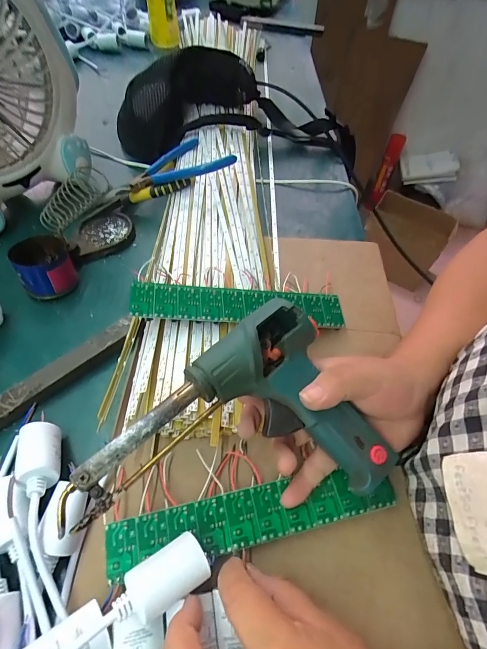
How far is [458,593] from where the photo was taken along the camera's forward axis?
0.18 metres

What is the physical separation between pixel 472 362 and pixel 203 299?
0.702 feet

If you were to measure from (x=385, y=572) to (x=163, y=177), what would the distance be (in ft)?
1.43

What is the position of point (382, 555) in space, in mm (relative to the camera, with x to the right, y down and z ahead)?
(97, 162, 238)

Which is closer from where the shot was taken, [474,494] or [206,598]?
[474,494]

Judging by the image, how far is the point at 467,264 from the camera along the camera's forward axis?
317 mm

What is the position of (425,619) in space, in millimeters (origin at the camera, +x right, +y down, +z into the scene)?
(119, 193, 222)

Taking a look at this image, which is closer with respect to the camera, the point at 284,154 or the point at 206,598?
the point at 206,598

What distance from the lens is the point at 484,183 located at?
1133 millimetres

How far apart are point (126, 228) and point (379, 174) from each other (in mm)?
1070

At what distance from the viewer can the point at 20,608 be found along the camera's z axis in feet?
0.68

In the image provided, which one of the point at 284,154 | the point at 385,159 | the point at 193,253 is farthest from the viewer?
the point at 385,159

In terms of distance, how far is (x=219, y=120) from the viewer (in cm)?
48.5

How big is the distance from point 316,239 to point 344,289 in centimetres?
7.9

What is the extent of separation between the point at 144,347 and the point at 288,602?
0.688 ft

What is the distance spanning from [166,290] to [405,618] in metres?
0.30

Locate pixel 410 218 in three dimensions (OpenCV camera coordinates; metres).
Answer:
(0.543, -0.344, 1.103)

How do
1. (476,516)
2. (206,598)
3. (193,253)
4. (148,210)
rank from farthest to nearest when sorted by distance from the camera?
(148,210), (193,253), (206,598), (476,516)

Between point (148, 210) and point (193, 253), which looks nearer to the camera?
point (193, 253)

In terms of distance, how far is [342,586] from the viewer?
224 millimetres

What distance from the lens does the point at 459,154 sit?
1116 millimetres

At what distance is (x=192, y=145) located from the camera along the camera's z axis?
1.559 feet

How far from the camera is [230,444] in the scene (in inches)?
11.16
